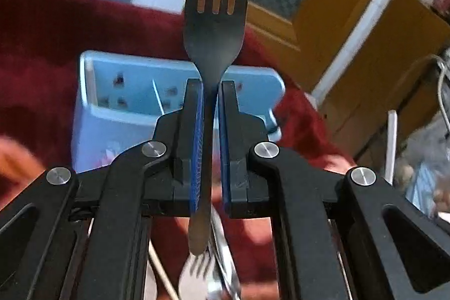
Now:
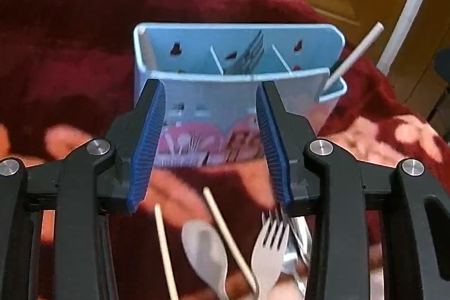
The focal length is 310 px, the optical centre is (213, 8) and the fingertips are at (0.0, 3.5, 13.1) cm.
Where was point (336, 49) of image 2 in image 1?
[274, 94]
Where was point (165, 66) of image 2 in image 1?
[107, 95]
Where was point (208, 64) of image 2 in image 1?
[149, 97]
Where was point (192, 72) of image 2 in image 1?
[132, 109]
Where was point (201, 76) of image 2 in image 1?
[140, 116]
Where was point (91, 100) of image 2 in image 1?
[31, 113]
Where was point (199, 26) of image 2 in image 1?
[144, 61]
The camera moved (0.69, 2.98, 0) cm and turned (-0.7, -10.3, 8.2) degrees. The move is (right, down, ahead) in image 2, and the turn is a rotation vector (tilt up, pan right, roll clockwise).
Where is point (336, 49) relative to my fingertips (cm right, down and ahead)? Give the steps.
Same point in image 1: (274, 94)
Lens distortion: small
Without the rotation = (274, 94) rotated by (0.7, 10.3, -8.2) degrees = (347, 81)
Disparity in y = 81 - 49 = 32 px
Pixels from centre = 81 - 8 = 73 px
Depth = (focal length * move down - pixels from centre * move ahead) / disparity = (310 * 2.98 - 73 * 0) / 32 = (923.8 - 0) / 32 = 923.8 / 32 = 28.9 cm
Right of the camera ~ 12.2 cm
Down from the camera ~ 4.1 cm
Offset = (right, down, depth) - fingertips = (12.2, 4.1, 28.9) - (0.0, 3.5, 13.1) = (12.2, 0.6, 15.8) cm
Between the fingers? no
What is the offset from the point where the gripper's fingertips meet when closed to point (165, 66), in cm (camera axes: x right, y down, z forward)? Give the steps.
Same point in image 1: (107, 95)
Lens distortion: too large to triangulate
Depth ~ 25.9 cm
Right of the camera ~ -4.1 cm
Down from the camera ~ 5.0 cm
Offset = (right, down, depth) - fingertips = (-4.1, 5.0, 25.9) - (0.0, 3.5, 13.1) = (-4.1, 1.5, 12.8) cm
Between the fingers? no
